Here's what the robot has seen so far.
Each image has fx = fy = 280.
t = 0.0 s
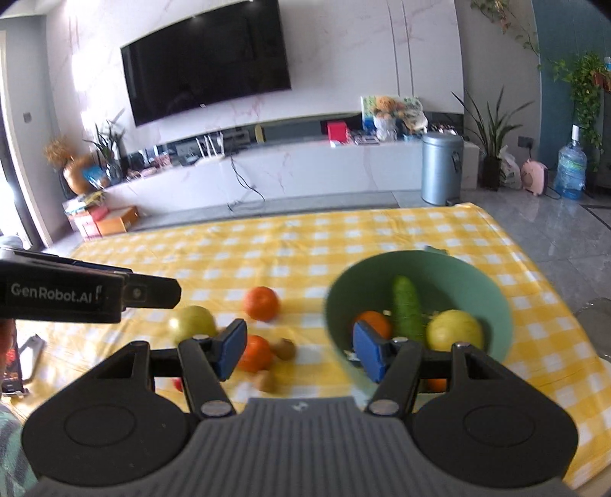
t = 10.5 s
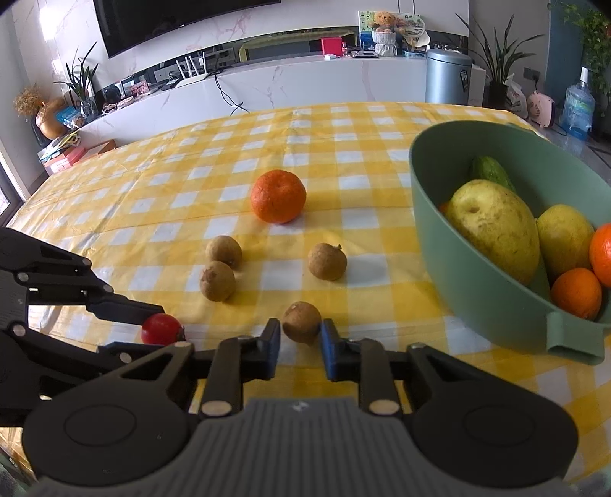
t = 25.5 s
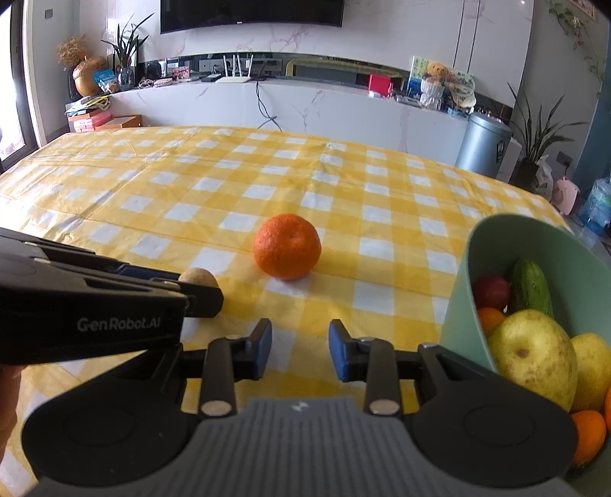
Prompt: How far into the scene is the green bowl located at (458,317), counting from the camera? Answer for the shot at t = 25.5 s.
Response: 11.0 cm

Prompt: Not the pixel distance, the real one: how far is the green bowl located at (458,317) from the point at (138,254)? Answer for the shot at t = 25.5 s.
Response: 23.7 cm

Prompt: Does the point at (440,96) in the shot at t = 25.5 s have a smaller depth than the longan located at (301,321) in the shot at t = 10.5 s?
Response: no

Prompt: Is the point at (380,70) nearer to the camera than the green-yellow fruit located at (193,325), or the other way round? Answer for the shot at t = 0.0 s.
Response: the green-yellow fruit located at (193,325)

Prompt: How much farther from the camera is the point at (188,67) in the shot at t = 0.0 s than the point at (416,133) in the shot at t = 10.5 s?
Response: 117.4 cm

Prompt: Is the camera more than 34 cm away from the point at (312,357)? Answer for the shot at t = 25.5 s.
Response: no

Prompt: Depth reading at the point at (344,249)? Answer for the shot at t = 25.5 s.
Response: 24.1 cm

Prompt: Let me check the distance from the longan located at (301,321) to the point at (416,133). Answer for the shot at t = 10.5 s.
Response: 32.3 cm

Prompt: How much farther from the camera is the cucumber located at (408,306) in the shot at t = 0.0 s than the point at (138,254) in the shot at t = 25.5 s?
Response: 8.6 cm

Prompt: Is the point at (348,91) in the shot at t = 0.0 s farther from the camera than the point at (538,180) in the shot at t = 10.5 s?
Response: yes

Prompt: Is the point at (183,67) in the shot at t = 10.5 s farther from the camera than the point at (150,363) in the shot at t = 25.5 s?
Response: yes

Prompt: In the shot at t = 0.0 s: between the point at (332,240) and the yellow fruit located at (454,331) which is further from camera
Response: the point at (332,240)

